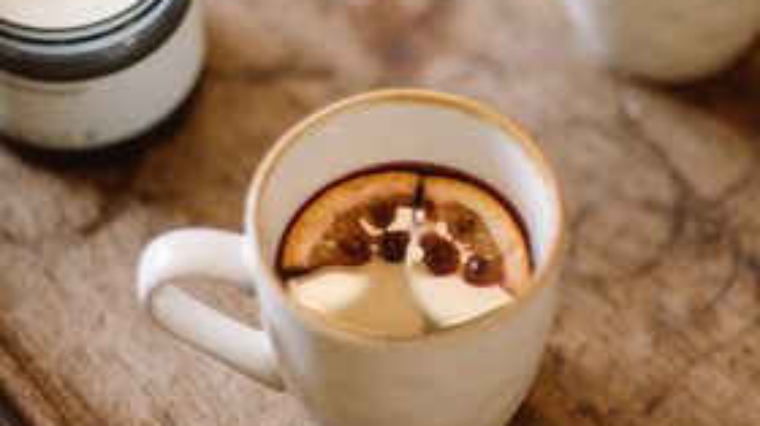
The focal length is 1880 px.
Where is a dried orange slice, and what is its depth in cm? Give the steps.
Pixel: (403, 253)
Opposite edges: (278, 259), (527, 250)
Span in pixels = sqrt((527 - 278)^2 + (259 - 250)^2) = 249 px
Real span ≈ 7.1 cm
Distance = focal length * real span / span in pixels = 1880 * 7.1 / 249 = 53.6 cm
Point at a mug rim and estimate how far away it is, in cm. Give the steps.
Pixel: (438, 104)
Opposite edges: (245, 210), (565, 215)
Span in pixels = sqrt((565 - 245)^2 + (215 - 210)^2) = 320 px
Real span ≈ 8.4 cm
Distance = focal length * real span / span in pixels = 1880 * 8.4 / 320 = 49.4 cm
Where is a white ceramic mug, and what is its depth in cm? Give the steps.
Pixel: (356, 367)
Opposite edges: (150, 242), (546, 335)
Span in pixels = sqrt((546 - 150)^2 + (335 - 242)^2) = 407 px
Real span ≈ 11.2 cm
Distance = focal length * real span / span in pixels = 1880 * 11.2 / 407 = 51.7 cm
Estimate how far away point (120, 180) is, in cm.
61.9
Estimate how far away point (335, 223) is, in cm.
53.8
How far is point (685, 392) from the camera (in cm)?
57.6
